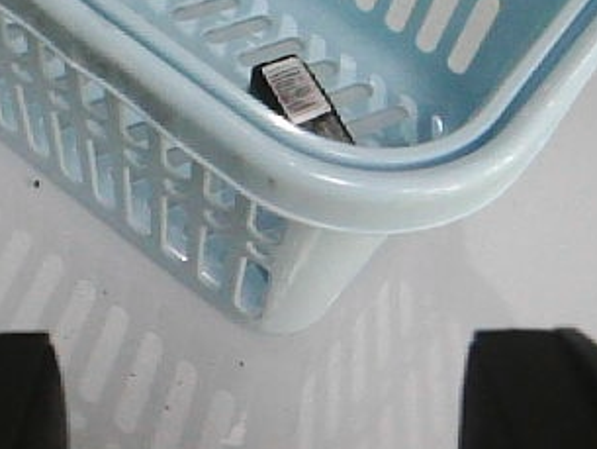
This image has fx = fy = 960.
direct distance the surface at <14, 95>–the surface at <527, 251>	24.9 centimetres.
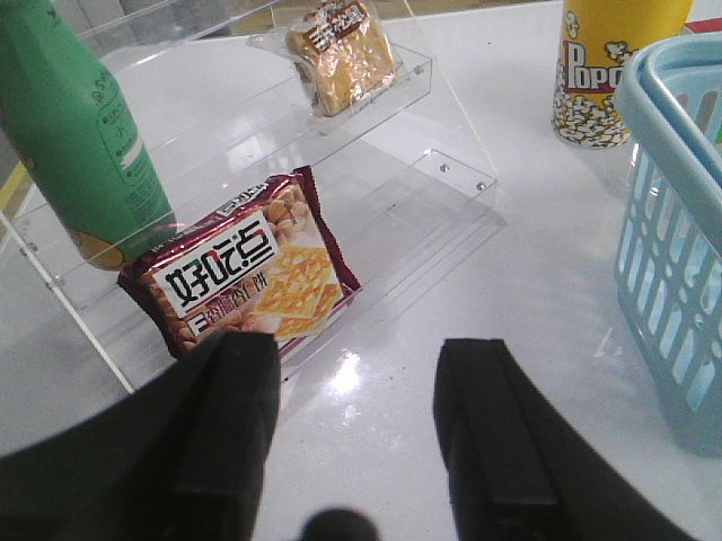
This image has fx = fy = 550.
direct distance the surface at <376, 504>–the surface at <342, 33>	34.0 centimetres.
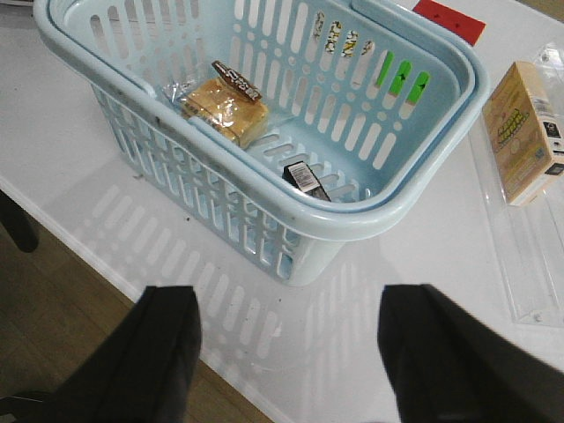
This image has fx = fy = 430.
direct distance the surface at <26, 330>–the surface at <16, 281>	14.6 centimetres.
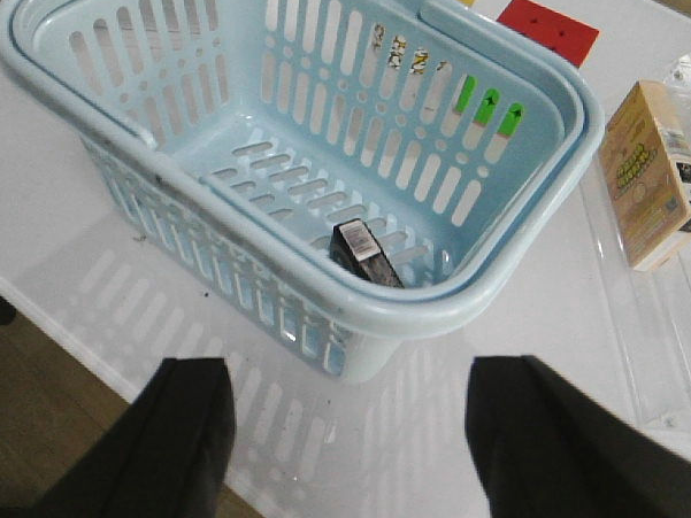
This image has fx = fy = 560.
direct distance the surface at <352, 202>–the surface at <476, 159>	12.4 centimetres.
